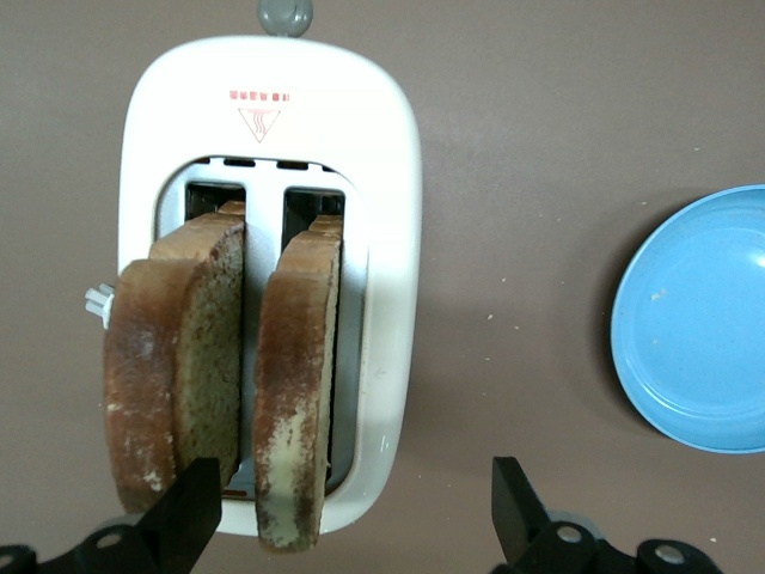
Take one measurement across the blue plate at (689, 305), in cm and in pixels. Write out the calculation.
True size ≈ 17.8 cm
Edges: (687, 207), (687, 444)
Apparent size = 444 - 207 = 237 px
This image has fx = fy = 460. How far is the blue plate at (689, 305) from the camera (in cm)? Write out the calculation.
Distance = focal length * true size / apparent size = 460 * 17.8 / 237 = 34.5 cm
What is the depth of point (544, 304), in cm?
35.3
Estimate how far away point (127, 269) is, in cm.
13.5
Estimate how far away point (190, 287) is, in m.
0.137
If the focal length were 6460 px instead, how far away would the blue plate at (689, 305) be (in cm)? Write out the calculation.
Distance = focal length * true size / apparent size = 6460 * 17.8 / 237 = 485.2 cm
